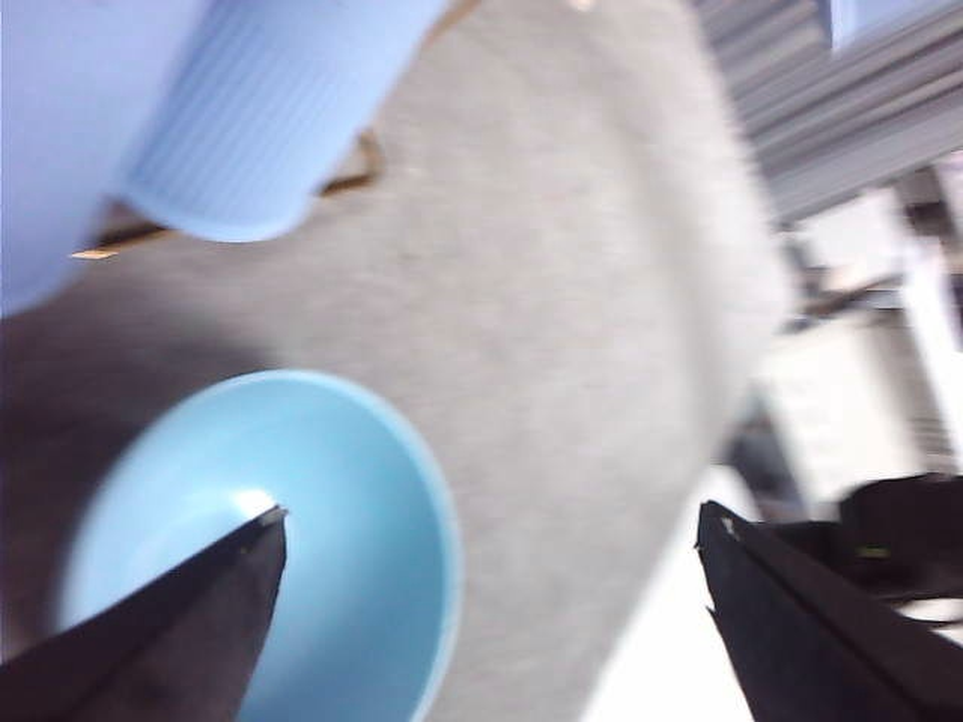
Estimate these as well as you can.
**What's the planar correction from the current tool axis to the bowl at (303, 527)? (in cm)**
It's 6.9 cm to the left and 7.0 cm down.

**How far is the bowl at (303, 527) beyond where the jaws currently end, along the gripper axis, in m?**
I'd say 0.103 m.

